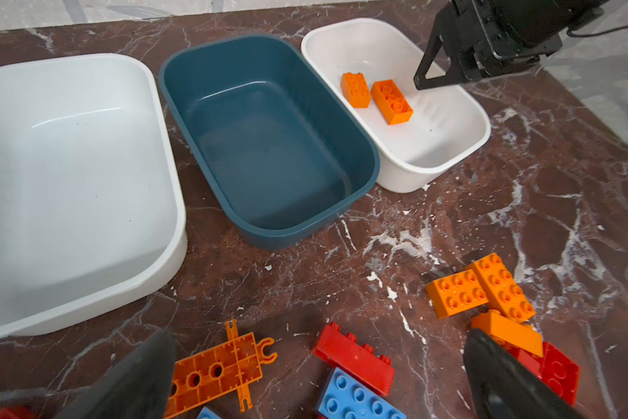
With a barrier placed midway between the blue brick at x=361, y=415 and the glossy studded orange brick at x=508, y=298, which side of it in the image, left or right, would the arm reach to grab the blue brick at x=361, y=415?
left

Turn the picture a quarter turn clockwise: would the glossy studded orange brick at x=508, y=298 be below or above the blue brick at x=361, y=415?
below

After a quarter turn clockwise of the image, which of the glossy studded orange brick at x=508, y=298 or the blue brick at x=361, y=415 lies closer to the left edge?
the blue brick

